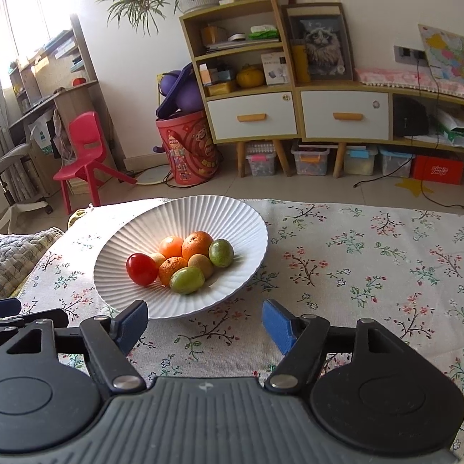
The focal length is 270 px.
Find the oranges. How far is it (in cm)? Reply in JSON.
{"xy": [197, 245], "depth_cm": 30.0}
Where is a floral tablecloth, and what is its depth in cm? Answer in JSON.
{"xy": [367, 257], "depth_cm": 27.3}
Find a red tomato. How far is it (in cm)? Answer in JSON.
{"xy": [142, 269], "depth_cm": 28.5}
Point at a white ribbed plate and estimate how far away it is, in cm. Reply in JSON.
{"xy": [236, 221], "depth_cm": 33.3}
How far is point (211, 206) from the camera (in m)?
0.363
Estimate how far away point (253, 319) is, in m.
0.247
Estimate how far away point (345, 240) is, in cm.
30.5
